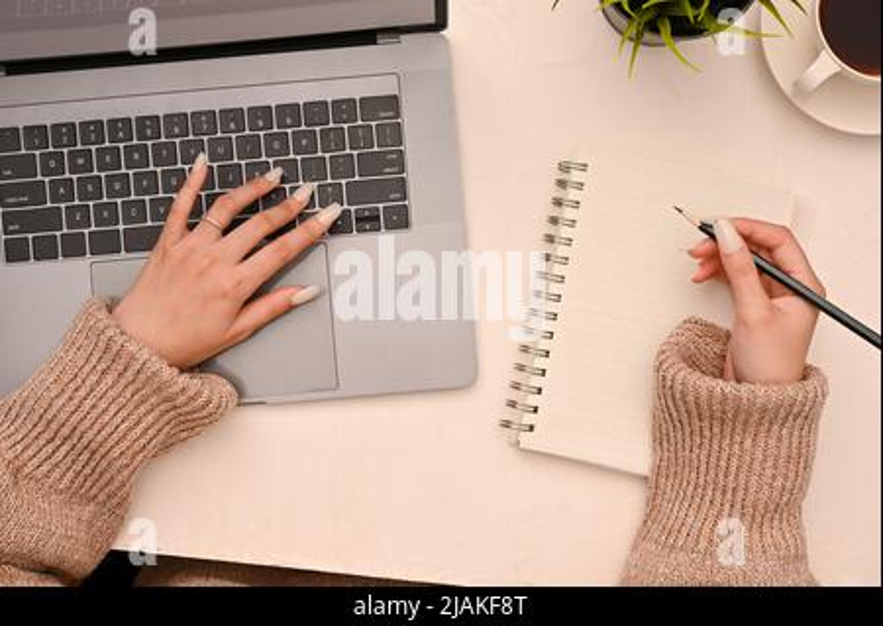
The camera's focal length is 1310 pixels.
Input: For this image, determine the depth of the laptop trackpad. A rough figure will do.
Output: I'd say 87 centimeters.
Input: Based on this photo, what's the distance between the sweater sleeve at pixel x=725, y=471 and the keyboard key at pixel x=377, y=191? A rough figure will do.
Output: 30 centimeters or so.
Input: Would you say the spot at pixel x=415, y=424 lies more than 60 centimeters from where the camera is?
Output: yes
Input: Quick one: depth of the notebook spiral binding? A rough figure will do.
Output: Maybe 88 centimeters.
